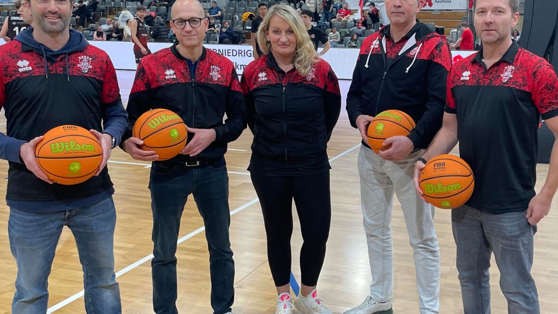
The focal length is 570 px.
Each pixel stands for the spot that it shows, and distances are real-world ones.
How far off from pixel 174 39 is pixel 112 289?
47.1ft

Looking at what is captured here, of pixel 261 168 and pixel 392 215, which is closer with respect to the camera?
pixel 261 168

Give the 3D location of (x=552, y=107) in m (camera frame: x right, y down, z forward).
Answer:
(1.12, -0.20, 2.34)

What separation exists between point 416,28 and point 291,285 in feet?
6.07

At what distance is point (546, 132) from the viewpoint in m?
6.70

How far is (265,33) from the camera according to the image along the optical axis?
303cm

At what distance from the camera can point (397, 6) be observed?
114 inches

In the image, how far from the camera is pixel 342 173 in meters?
6.64

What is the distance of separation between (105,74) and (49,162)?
0.50 metres

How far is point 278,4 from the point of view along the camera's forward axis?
9.89 feet

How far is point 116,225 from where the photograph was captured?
4.96 meters

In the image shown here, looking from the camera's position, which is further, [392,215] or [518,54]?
[392,215]

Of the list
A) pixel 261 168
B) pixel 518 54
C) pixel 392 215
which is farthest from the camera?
pixel 392 215

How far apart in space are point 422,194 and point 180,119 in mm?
1198

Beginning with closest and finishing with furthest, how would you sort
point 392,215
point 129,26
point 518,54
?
1. point 518,54
2. point 392,215
3. point 129,26

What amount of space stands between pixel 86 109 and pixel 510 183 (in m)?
1.84

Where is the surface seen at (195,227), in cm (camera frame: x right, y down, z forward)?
(-71, 60, 489)

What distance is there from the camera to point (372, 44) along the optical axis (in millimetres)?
3106

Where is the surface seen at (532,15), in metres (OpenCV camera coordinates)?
(2.86, -1.59, 6.45)

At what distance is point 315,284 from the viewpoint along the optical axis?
11.0ft

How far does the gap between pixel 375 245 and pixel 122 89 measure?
1022 cm

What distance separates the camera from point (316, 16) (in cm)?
1860
